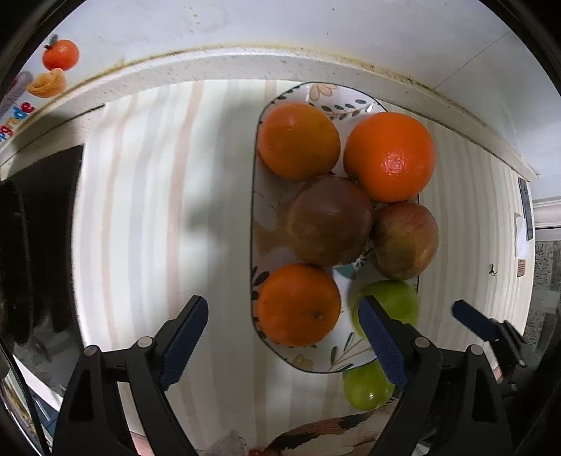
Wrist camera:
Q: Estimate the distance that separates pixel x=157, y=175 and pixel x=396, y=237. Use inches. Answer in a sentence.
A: In the real scene, pixel x=157, y=175 and pixel x=396, y=237 are separated by 8.4 in, point to point.
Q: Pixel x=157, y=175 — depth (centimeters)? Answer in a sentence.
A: The camera sees pixel x=157, y=175 at a depth of 17.7 cm.
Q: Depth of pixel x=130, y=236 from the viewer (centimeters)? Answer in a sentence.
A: The distance between the lens and pixel x=130, y=236 is 17.3 cm.
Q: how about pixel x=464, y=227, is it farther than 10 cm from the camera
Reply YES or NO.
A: YES.
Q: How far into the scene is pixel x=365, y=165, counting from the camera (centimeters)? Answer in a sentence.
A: The z-distance from the camera to pixel x=365, y=165 is 14.2 cm.
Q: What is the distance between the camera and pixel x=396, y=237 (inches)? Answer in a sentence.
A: From the lens, pixel x=396, y=237 is about 5.2 in away.
